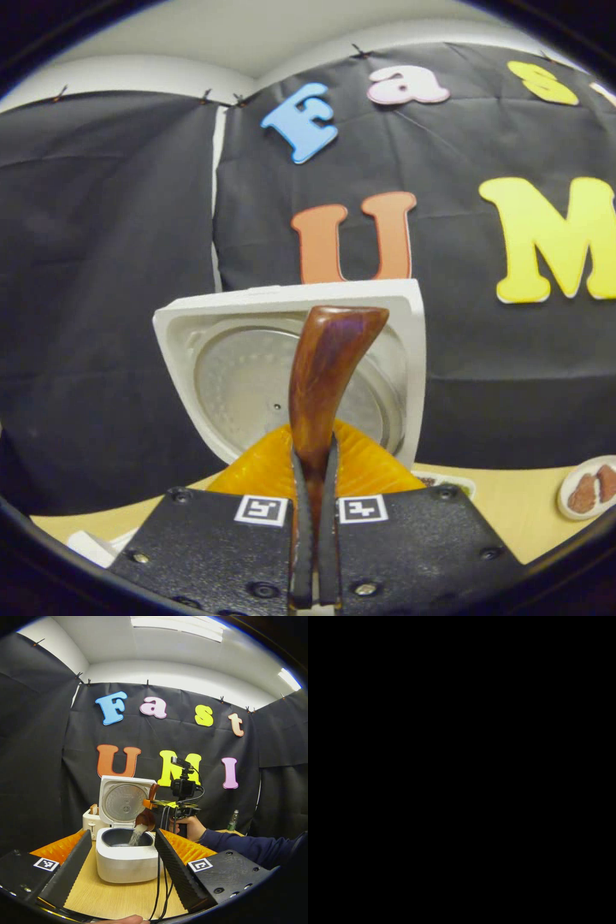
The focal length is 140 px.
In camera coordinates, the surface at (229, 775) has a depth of 105.8 cm.
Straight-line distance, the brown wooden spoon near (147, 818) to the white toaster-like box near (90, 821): 38.5 cm.
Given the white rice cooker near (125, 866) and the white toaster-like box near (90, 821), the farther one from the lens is the white toaster-like box.
